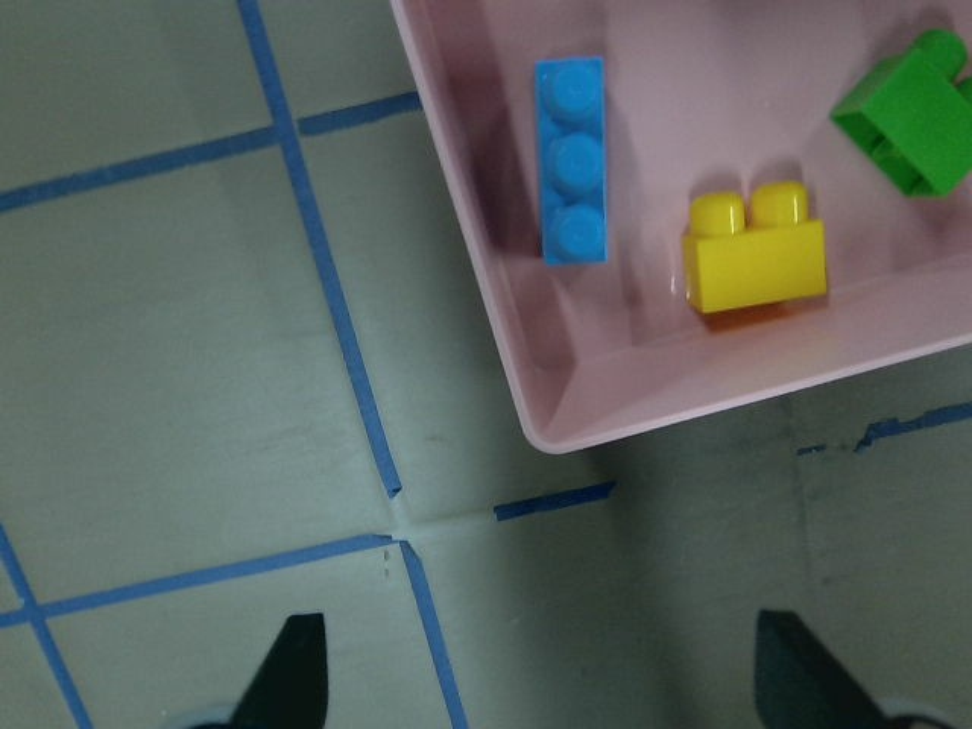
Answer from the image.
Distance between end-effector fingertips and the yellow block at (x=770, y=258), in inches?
10.2 in
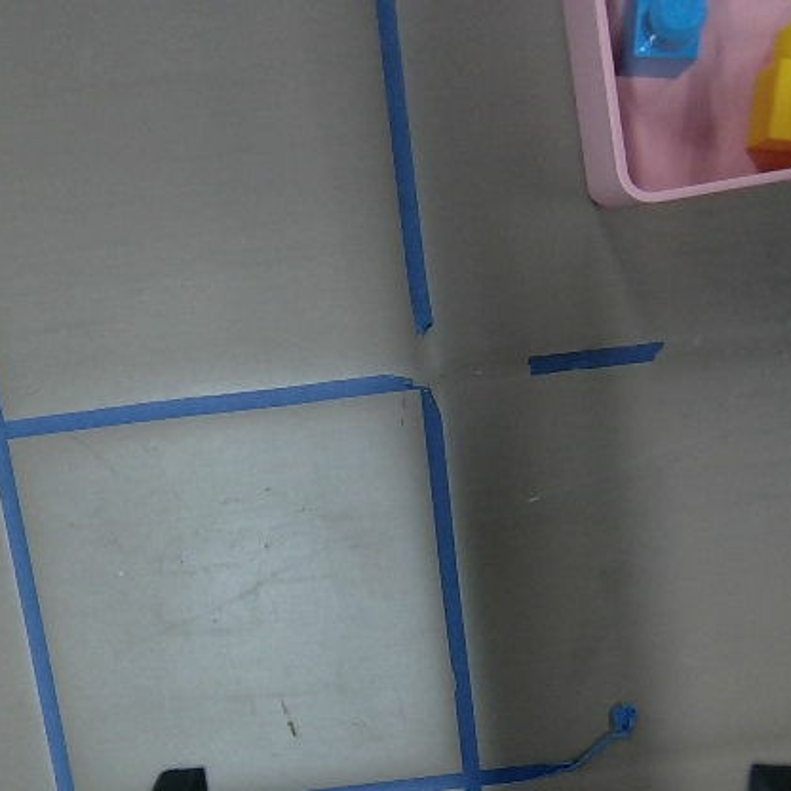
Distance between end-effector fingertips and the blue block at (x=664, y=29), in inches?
14.5 in
